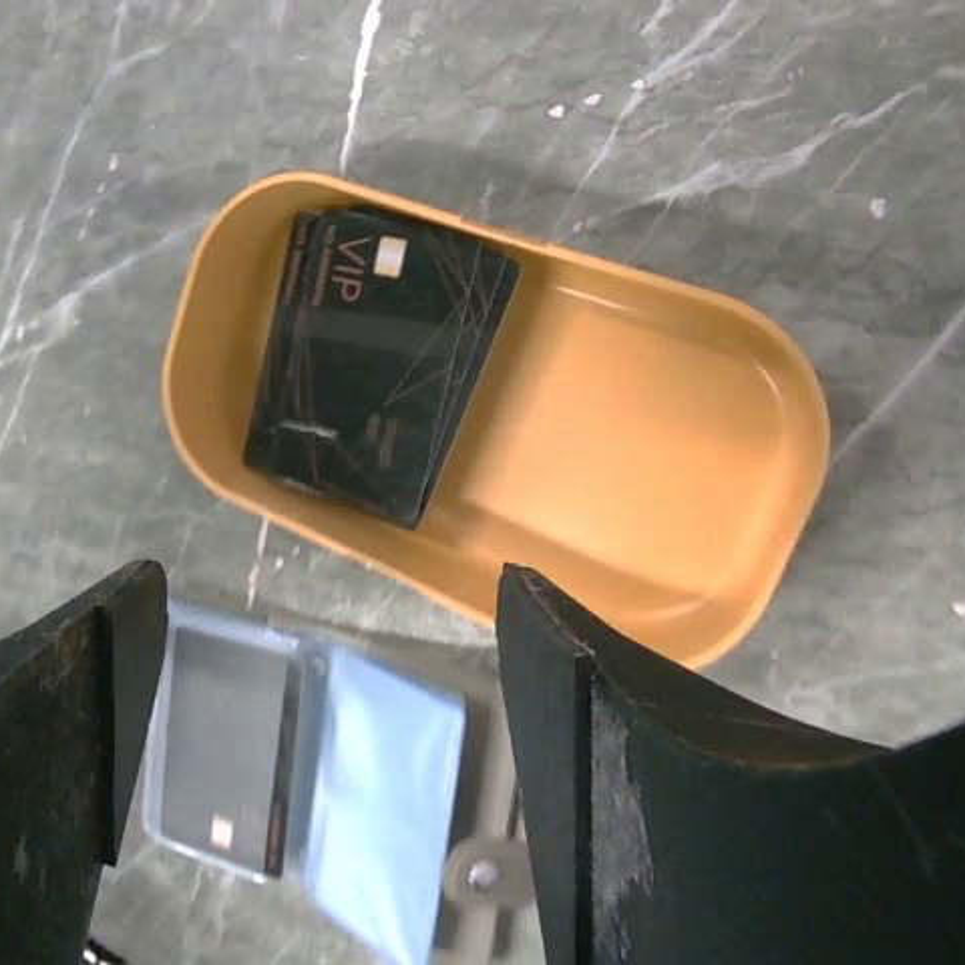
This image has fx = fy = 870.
- Where's the yellow tray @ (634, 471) relative to the claw, left or right?
= right
- Along the direction of approach, how far does the yellow tray lie ahead of the tips? (in inches) Digits only.
= 3.4
